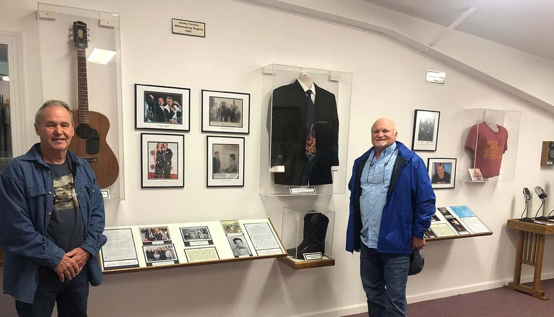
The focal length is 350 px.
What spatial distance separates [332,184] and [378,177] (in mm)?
598

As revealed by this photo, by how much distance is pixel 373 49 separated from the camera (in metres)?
3.15

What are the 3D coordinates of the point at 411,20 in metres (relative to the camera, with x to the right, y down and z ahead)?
(1.26, -1.29, 3.26)

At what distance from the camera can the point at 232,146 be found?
2.70m

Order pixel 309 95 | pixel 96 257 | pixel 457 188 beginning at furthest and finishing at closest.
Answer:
pixel 457 188
pixel 309 95
pixel 96 257

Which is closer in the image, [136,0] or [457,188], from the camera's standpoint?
[136,0]

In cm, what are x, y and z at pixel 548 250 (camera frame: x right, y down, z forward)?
(331, 113, 426)

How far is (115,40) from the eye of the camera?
229 cm

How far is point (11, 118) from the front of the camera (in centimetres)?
215

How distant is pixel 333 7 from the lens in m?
2.88

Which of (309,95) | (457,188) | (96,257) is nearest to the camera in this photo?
(96,257)

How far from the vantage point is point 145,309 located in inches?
99.3

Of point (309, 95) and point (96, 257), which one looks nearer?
point (96, 257)

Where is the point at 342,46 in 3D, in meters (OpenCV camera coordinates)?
(0.57, -0.97, 3.03)

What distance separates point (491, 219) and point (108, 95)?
3.99 metres

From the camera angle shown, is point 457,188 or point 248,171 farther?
point 457,188

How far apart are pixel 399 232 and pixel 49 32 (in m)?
2.57

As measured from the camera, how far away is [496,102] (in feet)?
12.4

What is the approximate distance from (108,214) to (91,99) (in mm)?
777

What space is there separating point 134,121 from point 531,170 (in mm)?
4262

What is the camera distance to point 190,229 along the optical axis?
2.54m

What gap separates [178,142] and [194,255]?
2.65 ft

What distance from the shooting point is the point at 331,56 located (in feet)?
9.81
